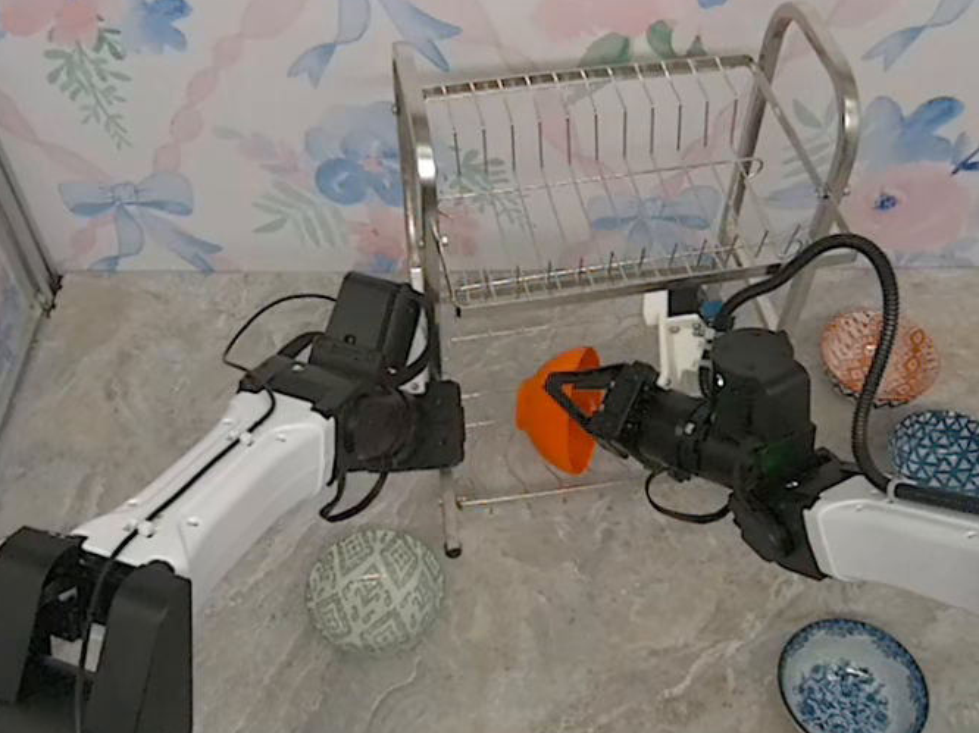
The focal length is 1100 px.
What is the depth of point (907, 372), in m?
1.117
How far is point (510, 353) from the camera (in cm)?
115.7
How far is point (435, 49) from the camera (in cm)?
104.9
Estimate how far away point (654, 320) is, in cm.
86.6
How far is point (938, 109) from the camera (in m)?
1.096
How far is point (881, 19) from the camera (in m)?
1.018
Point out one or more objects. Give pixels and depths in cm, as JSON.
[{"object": "blue floral ceramic bowl", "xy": [850, 688], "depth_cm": 91.5}]
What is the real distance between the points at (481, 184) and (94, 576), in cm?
73.3
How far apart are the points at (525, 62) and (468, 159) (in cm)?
13.0
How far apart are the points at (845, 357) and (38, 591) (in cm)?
86.4
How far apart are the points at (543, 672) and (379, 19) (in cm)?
61.0
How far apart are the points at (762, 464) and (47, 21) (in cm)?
76.3
